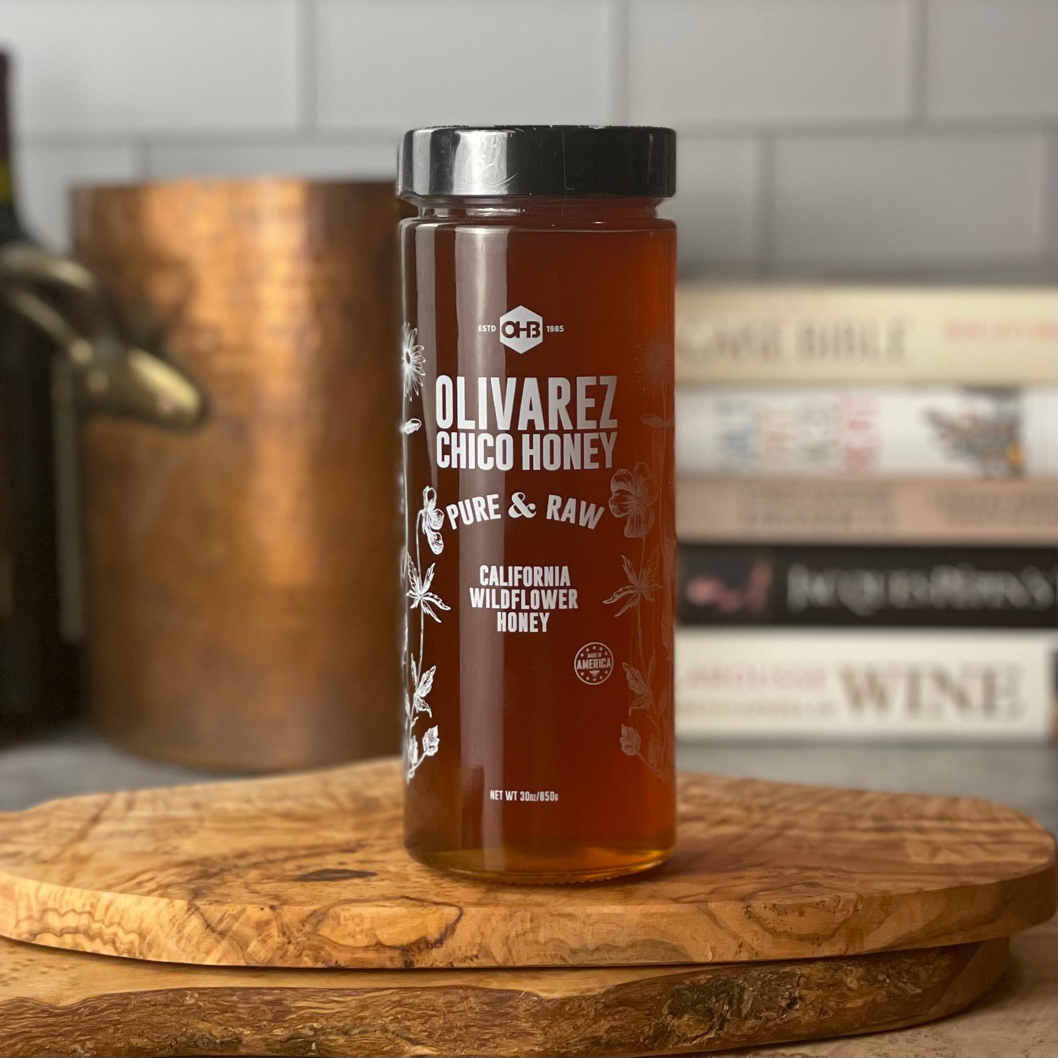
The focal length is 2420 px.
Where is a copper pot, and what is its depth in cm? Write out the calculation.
Pixel: (252, 480)
Edges: (248, 768), (252, 180)
Size in pixels = sqrt((252 - 248)**2 + (768 - 180)**2) = 588 px
Actual size ~ 21.7 cm
Depth = focal length * actual size / size in pixels = 2420 * 21.7 / 588 = 89.3 cm
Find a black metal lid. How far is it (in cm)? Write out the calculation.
Pixel: (539, 161)
Edges: (397, 165), (674, 161)
Size in pixels = sqrt((674 - 397)**2 + (165 - 161)**2) = 277 px
Actual size ~ 6.9 cm
Depth = focal length * actual size / size in pixels = 2420 * 6.9 / 277 = 60.3 cm
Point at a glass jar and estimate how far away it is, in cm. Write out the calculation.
Pixel: (541, 501)
Edges: (536, 126), (541, 877)
Size in pixels = sqrt((541 - 536)**2 + (877 - 126)**2) = 751 px
Actual size ~ 19.4 cm
Depth = focal length * actual size / size in pixels = 2420 * 19.4 / 751 = 62.5 cm
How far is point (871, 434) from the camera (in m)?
0.968
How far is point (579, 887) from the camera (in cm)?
64.3
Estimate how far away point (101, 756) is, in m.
0.967
